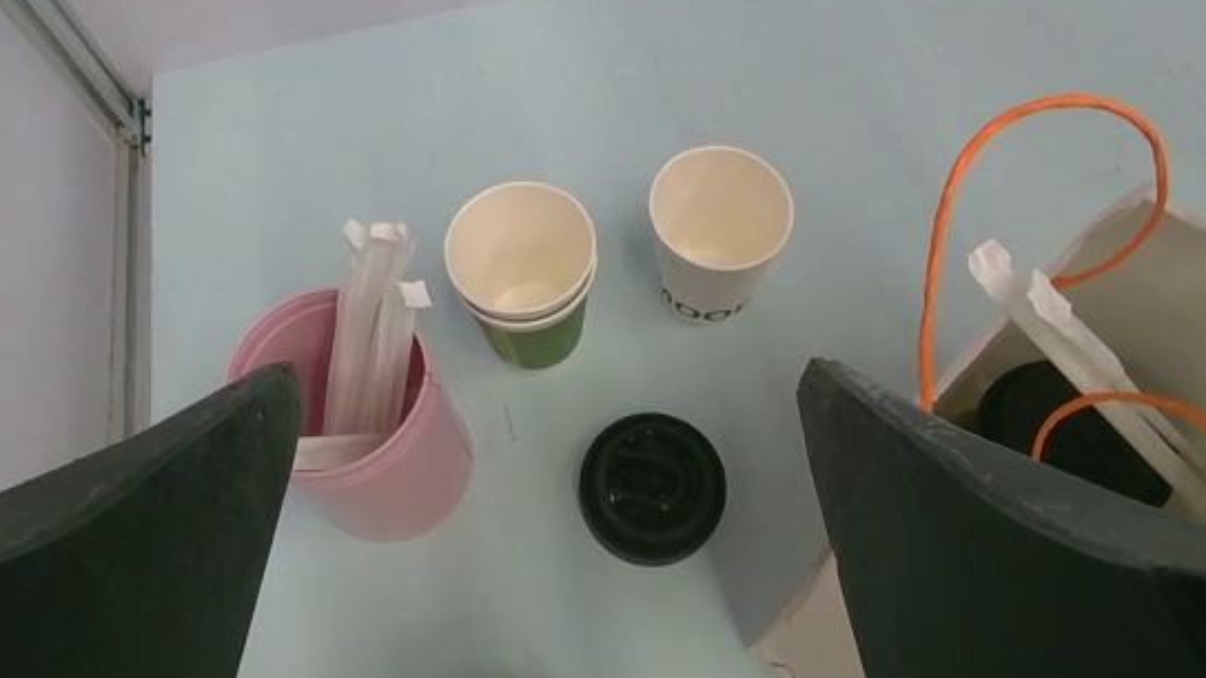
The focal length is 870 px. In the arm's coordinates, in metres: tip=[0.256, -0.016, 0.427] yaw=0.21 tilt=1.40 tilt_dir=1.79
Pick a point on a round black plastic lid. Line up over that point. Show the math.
Round black plastic lid: pixel (652, 486)
Spot straight below the gripper: (608, 640)
Offset right in the picture: about 0.031 m
Offset up in the picture: about 0.081 m
Picture right, in the arm's axes = (cos(yaw), sin(yaw)) = (cos(0.21), sin(0.21)) = (0.978, 0.208)
Picture up, in the arm's axes = (-sin(yaw), cos(yaw)) = (-0.208, 0.978)
Move = offset right * picture right + offset up * picture up = 0.031 * (0.978, 0.208) + 0.081 * (-0.208, 0.978) = (0.013, 0.086) m
New position = tip + move = (0.256, -0.016) + (0.013, 0.086) = (0.269, 0.070) m
Distance to move = sqrt(0.013^2 + 0.086^2) = 0.087 m
Lined up before moving (within 0.02 m)? 0.087 >= 0.02, so no
